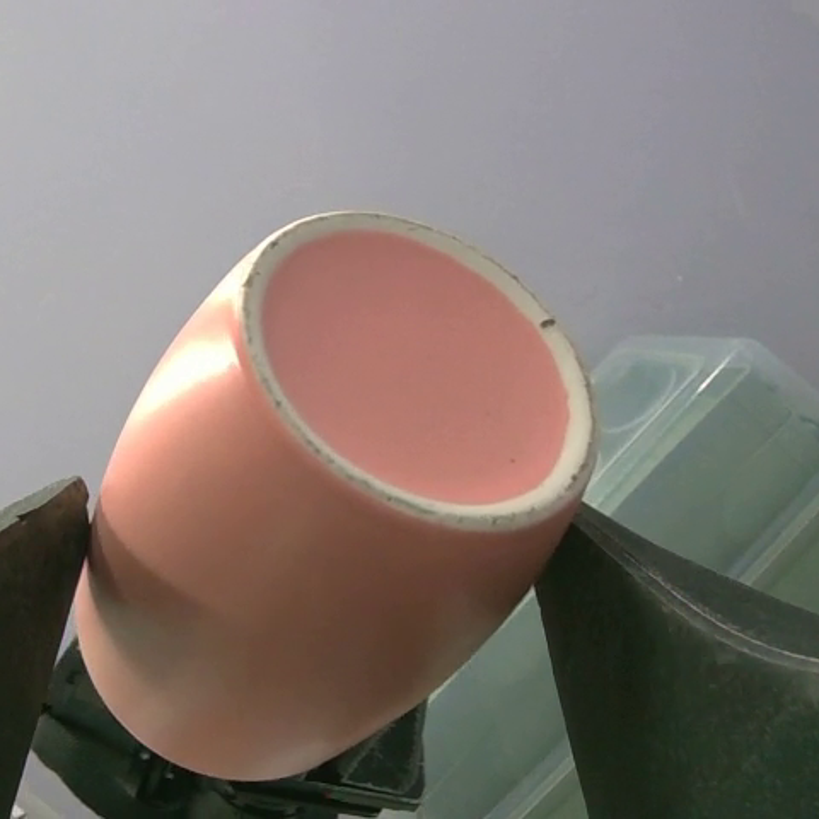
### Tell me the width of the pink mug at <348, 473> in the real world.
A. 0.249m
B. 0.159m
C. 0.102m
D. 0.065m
D

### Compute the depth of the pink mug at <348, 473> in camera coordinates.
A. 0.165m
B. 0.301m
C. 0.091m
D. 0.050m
C

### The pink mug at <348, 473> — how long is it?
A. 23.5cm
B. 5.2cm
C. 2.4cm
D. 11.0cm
D

